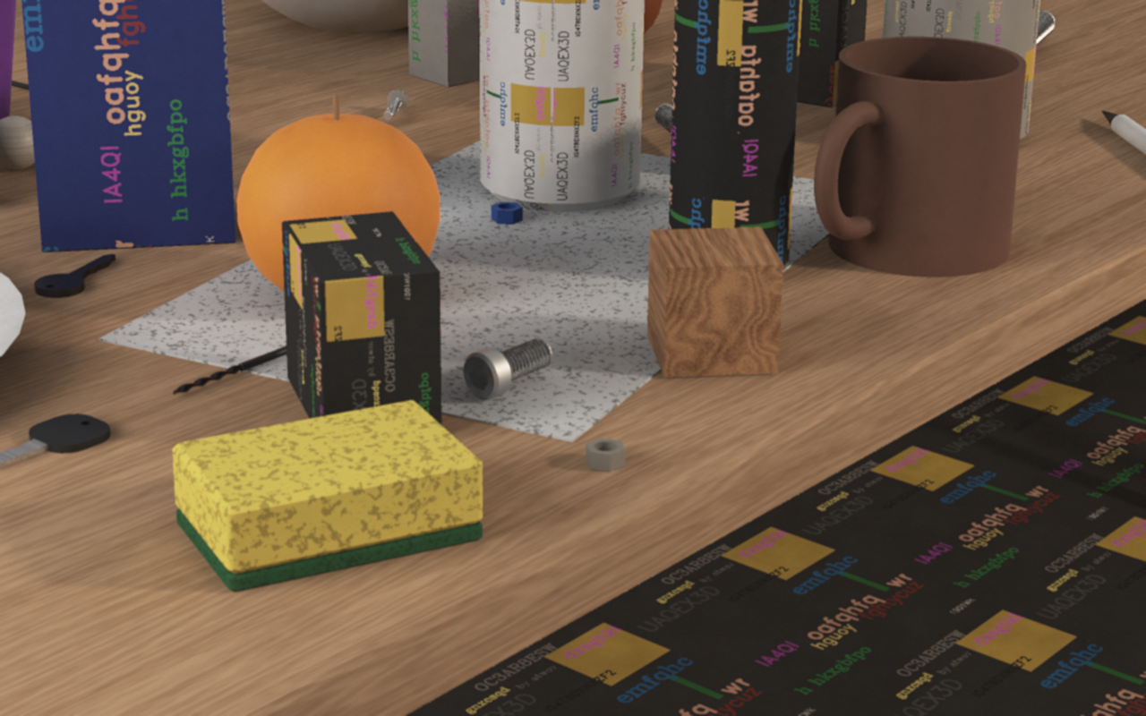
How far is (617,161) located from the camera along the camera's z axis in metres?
1.058

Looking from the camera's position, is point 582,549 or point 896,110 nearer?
point 582,549

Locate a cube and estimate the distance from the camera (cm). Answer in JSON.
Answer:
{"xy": [714, 302], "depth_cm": 86.6}

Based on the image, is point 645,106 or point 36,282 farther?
point 645,106

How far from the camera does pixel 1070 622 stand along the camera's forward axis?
81.67 inches

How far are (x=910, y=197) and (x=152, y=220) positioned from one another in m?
0.334

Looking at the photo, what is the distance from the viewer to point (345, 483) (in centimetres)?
71.6

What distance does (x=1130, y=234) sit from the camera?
104.4cm

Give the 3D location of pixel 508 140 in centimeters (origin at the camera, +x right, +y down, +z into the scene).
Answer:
(-3.0, -10.1, 105.2)

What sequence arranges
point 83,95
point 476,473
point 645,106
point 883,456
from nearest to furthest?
point 476,473, point 83,95, point 645,106, point 883,456

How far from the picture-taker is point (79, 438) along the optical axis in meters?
0.810

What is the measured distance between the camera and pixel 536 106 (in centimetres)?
103.9

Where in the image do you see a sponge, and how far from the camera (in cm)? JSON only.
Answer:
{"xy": [326, 494], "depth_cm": 71.2}

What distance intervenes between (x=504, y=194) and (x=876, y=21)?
0.445 metres

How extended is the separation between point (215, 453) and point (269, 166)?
0.205 meters

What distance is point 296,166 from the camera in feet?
2.964

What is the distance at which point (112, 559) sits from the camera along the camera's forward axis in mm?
730

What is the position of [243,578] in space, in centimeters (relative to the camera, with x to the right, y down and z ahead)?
(-10.3, 6.9, 70.9)

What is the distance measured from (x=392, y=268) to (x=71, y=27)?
25.4 centimetres
